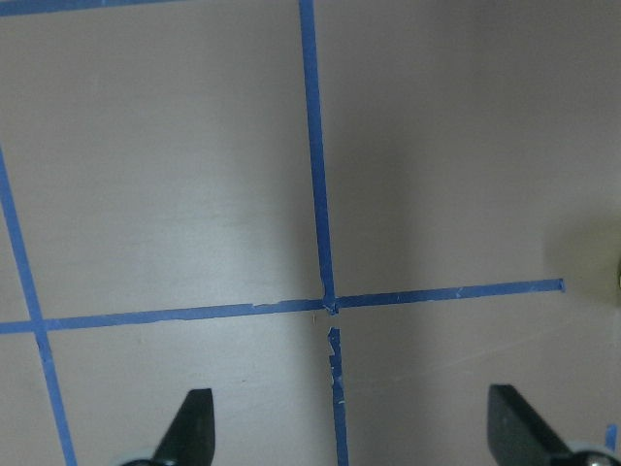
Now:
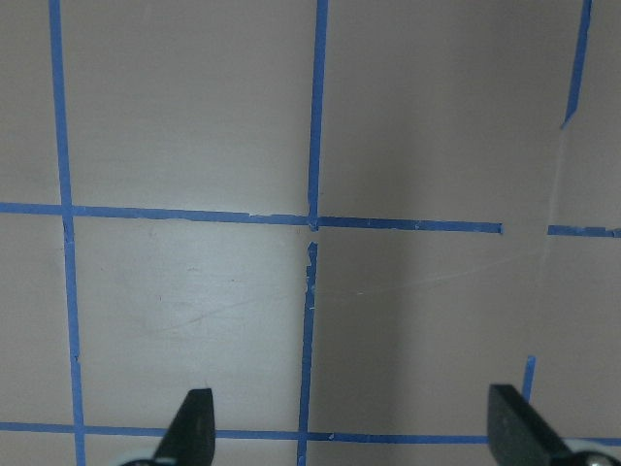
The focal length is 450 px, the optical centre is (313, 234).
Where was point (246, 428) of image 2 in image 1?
out of view
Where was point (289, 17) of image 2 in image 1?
[270, 65]
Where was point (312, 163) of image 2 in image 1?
[321, 236]
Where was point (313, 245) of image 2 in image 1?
[334, 330]
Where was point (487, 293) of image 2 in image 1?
[552, 361]
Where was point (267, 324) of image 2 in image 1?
[290, 426]
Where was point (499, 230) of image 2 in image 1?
[560, 287]
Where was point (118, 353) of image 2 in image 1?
out of view
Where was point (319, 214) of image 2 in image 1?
[337, 294]
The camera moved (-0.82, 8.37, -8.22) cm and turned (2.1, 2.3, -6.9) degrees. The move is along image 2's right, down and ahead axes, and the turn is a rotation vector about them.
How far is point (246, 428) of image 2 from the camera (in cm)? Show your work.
Match in image 1: out of view, so can't triangulate
Depth ≈ 49.1 cm
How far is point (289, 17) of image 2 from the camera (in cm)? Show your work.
Match in image 1: (270, 65)
Lens distortion: small
With the camera's turn undone = (270, 65) rotated by (-2.1, -2.3, 6.9) degrees = (272, 78)
Shift in y = 78 − 17 = 61 px
Pixels from centre = 78 − 234 = -156 px
Depth = (focal length × move down − pixels from centre × move ahead) / shift = (450 × 8.37 − (-156) × (-8.22)) / 61 = (3766.5 − 1282.32) / 61 = 2484.18 / 61 = 40.7 cm
